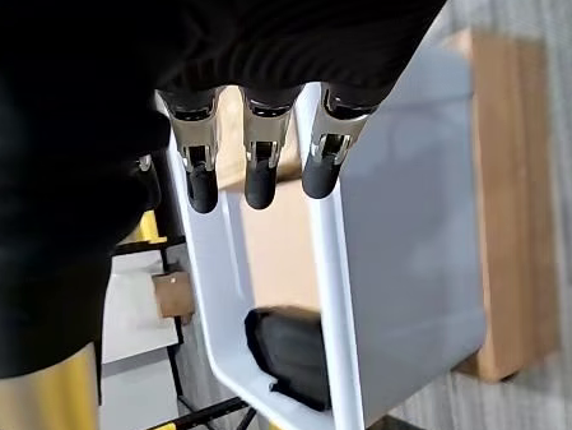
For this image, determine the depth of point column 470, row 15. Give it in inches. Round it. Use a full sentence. Point column 470, row 15 sits 25 in from the camera.
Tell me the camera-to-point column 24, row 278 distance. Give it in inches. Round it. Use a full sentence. Seen from the camera, point column 24, row 278 lies at a depth of 2 in.
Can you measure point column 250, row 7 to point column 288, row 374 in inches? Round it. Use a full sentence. The real-world distance between point column 250, row 7 and point column 288, row 374 is approximately 21 in.
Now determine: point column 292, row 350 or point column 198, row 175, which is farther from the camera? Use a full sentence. Between point column 292, row 350 and point column 198, row 175, the one lying at greater depth is point column 292, row 350.
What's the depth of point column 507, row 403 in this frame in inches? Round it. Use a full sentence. The distance between the lens and point column 507, row 403 is 26 in.
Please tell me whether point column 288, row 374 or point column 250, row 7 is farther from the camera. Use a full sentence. Between point column 250, row 7 and point column 288, row 374, the one that lies farther from the camera is point column 288, row 374.
